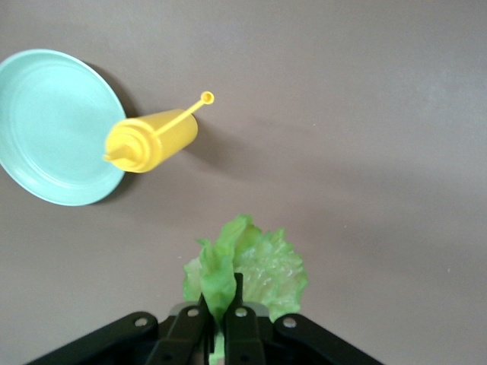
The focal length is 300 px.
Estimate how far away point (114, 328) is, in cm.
10.6
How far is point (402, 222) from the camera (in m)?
0.39
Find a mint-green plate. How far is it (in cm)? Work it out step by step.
Location: (59, 110)
Endpoints: (62, 53), (62, 204)
Size in pixels = 204 - 53 = 151 px
Actual size ~ 19.8 cm
Depth = focal length * actual size / size in pixels = 300 * 19.8 / 151 = 39.3 cm
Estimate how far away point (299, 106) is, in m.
0.36
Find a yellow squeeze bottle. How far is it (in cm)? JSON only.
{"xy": [139, 142], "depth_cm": 23.6}
